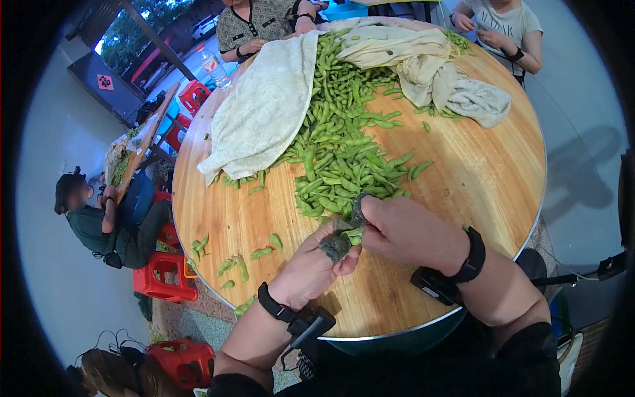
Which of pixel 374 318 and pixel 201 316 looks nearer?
pixel 374 318

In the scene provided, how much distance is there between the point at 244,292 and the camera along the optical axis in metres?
0.323

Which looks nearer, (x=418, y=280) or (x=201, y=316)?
(x=418, y=280)

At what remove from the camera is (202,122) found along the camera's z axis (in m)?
0.612

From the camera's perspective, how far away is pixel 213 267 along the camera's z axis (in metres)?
0.359

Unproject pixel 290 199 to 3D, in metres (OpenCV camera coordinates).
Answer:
(-0.063, -0.002, 0.364)

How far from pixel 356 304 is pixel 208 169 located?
0.403m

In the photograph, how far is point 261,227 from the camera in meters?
0.360

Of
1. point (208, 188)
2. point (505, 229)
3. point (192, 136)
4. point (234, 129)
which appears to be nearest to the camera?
point (505, 229)

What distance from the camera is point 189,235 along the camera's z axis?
42.0 centimetres

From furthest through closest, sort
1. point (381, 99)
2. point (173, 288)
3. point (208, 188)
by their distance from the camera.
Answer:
point (173, 288) → point (208, 188) → point (381, 99)

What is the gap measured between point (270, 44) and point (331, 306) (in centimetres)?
56.6

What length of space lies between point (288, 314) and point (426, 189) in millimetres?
277

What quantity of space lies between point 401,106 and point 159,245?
2.281 m

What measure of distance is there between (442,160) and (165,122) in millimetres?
1906

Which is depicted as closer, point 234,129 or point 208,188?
point 234,129

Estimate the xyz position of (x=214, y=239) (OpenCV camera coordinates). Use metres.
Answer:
(-0.238, 0.084, 0.384)

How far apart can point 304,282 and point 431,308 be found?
185 millimetres

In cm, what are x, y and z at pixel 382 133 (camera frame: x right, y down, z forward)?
(10.9, -12.8, 36.1)

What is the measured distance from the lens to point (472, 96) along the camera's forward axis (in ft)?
0.936

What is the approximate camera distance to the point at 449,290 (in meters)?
0.197

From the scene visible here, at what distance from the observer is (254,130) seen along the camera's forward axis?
14.06 inches

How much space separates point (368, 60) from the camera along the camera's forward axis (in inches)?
12.73
